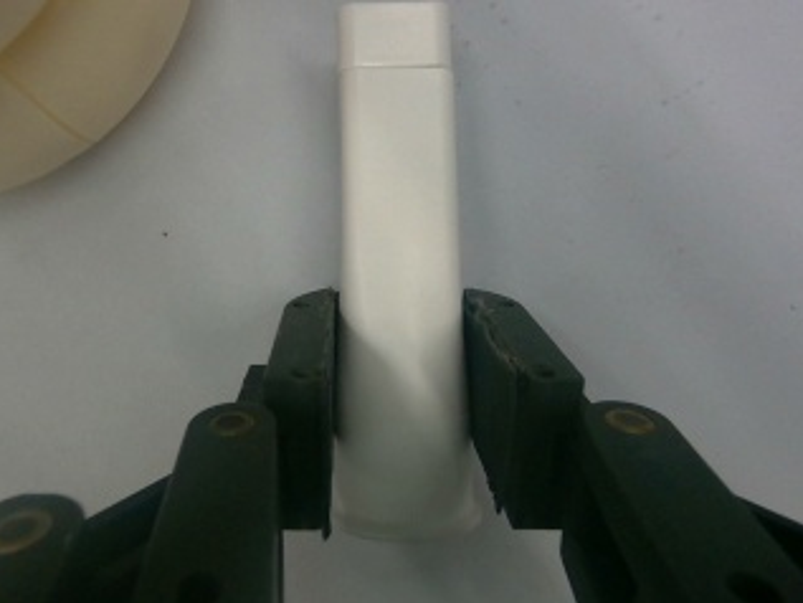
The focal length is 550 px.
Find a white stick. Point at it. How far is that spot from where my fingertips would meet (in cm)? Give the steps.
Where the fingertips would meet: pixel (394, 335), depth ≈ 11.2 cm
White stick: pixel (393, 254), depth ≈ 8.2 cm
Forward = object depth - fingertip depth = 8.2 - 11.2 = -3.0 cm
Right of the fingertips ≈ -0.3 cm
Down from the fingertips ≈ -1.4 cm
Total distance = √(forward² + right² + down²) = √((-3.0)² + (-0.3)² + (-1.4)²) = 3.3 cm
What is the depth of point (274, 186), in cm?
10.9
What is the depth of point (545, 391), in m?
0.069
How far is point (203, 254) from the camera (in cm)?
11.0
